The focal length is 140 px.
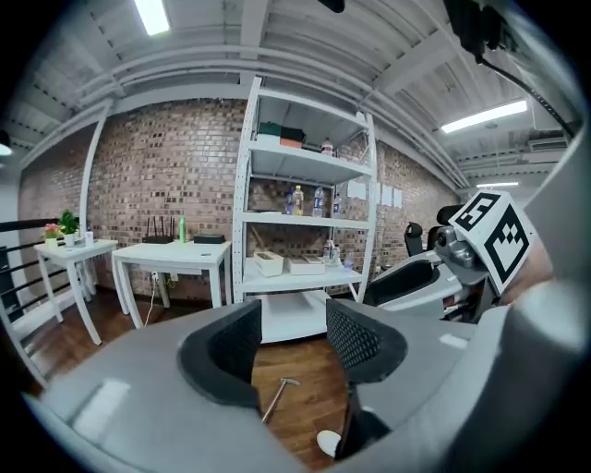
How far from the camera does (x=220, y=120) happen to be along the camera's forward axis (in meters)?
1.107

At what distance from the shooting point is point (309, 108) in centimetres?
80.9

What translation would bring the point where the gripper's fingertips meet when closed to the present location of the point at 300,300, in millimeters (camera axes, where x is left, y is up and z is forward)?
(-46, -639, 1235)

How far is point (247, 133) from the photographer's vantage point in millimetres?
665

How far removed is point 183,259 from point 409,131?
3078mm

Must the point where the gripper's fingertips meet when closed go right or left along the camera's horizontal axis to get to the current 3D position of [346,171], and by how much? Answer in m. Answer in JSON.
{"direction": "right", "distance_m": 0.376}

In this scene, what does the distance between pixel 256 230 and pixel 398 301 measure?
1.331 metres

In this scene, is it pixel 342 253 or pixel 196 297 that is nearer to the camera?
pixel 196 297

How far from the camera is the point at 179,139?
1004 mm

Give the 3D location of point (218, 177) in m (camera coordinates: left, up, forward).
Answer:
(0.742, 0.538, 1.191)

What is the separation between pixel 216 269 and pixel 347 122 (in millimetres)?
1417

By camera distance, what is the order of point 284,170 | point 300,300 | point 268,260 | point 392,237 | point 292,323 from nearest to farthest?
point 268,260 < point 292,323 < point 284,170 < point 300,300 < point 392,237

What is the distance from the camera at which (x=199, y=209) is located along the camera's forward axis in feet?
3.823

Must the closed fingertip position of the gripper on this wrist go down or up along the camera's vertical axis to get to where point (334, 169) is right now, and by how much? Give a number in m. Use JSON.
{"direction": "up", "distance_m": 0.528}

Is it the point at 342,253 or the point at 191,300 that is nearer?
the point at 191,300

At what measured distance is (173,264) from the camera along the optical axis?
2.158 ft

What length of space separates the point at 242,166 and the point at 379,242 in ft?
6.544

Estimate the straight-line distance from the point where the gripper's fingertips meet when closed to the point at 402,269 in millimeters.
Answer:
144

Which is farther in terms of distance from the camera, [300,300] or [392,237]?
[392,237]

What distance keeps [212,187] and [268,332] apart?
4.399 feet

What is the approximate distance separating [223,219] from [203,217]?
0.630 feet

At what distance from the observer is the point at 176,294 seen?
113.9 cm

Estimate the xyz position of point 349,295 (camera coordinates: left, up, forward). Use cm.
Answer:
(-75.1, -85.7, 176.3)

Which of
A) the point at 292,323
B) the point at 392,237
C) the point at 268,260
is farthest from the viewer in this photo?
the point at 392,237

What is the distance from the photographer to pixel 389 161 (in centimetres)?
181.5

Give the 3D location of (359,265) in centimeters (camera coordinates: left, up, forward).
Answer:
(-88.0, -44.0, 177.7)

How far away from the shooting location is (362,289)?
1.033 meters
